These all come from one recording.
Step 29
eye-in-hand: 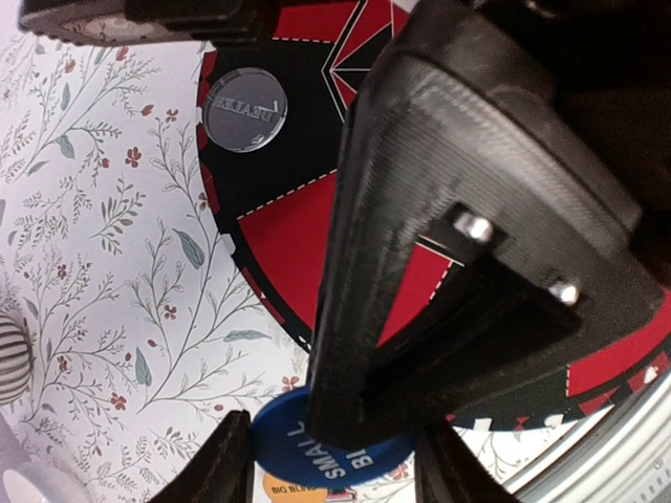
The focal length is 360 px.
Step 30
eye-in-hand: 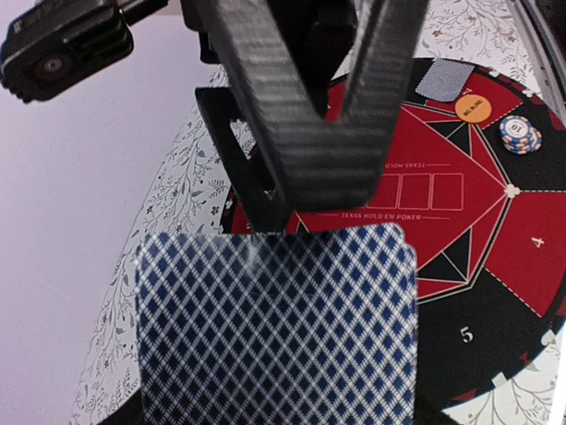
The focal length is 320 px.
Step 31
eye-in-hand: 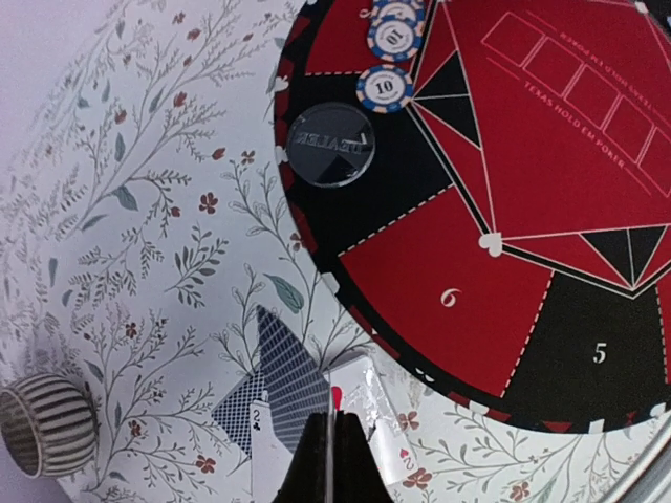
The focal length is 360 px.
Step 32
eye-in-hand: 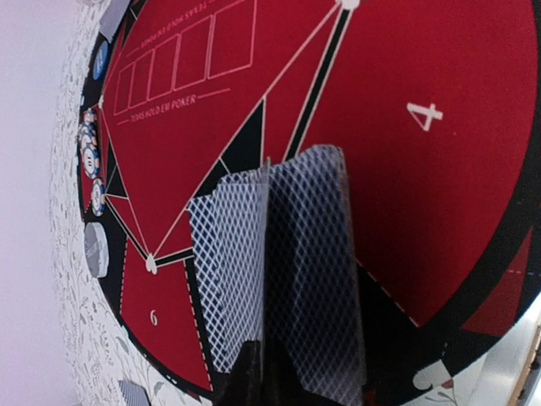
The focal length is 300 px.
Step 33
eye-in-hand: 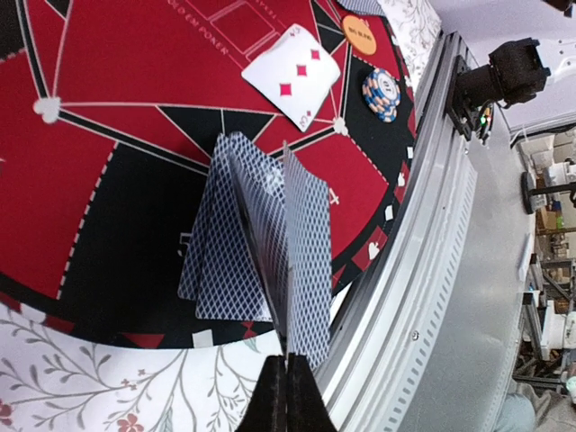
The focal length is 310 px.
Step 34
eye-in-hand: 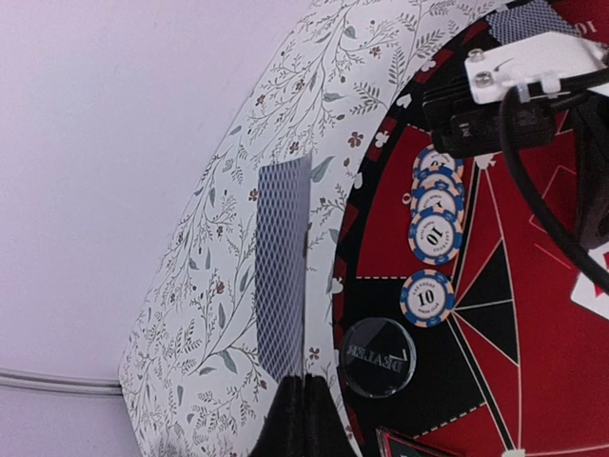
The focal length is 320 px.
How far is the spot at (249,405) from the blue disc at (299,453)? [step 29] 16.7 centimetres
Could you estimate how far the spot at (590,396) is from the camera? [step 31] 18.3 centimetres
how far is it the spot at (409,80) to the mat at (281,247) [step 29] 19.7 centimetres
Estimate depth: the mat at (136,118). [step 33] 15.2 centimetres
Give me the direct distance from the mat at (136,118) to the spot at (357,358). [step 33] 23.3 centimetres
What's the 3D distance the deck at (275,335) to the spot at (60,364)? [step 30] 64.2 centimetres
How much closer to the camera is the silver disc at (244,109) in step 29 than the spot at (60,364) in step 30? 23.3 centimetres
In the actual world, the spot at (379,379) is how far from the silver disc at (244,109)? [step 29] 20.1 centimetres
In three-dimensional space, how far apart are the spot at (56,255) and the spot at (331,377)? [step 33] 20.1 centimetres
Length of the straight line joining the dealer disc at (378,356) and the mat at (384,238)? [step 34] 8.9 centimetres
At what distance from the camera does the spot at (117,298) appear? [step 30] 52.3 centimetres
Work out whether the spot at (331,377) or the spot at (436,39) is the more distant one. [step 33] the spot at (436,39)
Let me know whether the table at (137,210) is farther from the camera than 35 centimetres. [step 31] no
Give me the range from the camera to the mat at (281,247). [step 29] 22.9 centimetres
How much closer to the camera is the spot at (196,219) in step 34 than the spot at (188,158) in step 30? 14.9 centimetres
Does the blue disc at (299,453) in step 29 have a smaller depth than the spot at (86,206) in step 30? yes
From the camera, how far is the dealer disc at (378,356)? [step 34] 21.4 centimetres
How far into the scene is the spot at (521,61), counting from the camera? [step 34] 8.9 centimetres
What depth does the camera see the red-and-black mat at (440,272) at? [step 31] 21.5 centimetres
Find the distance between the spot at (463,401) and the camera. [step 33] 33.0 centimetres
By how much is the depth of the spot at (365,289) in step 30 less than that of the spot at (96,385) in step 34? 47.2 centimetres
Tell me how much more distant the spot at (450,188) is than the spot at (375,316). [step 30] 24.8 centimetres
